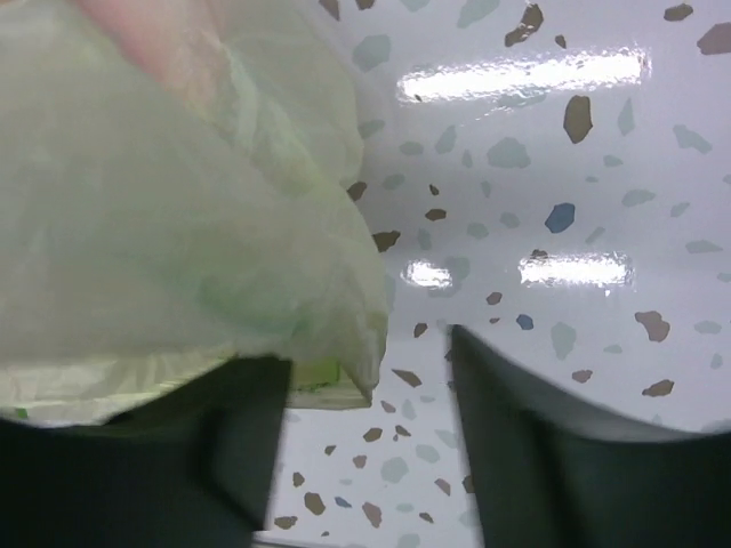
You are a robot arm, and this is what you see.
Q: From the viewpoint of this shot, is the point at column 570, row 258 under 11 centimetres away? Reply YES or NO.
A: NO
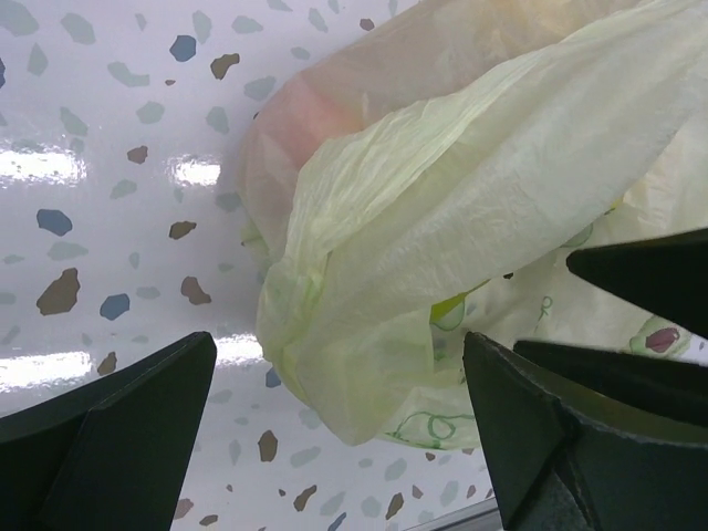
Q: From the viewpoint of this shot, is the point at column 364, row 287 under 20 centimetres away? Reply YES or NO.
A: YES
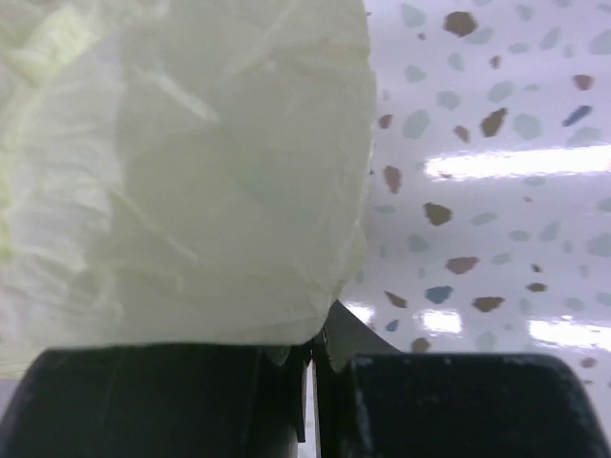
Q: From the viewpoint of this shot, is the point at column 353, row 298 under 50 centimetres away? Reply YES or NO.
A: YES
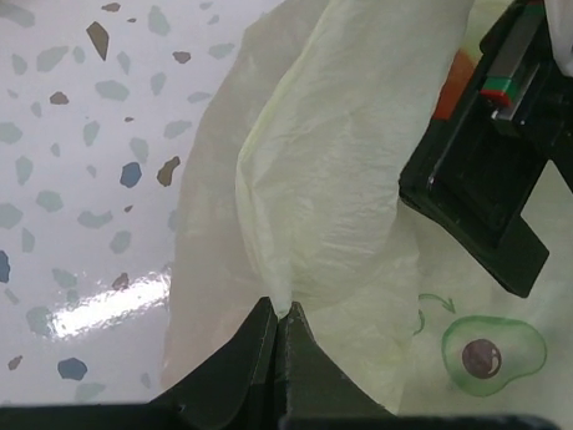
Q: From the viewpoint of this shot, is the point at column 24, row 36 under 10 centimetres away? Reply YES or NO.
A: NO
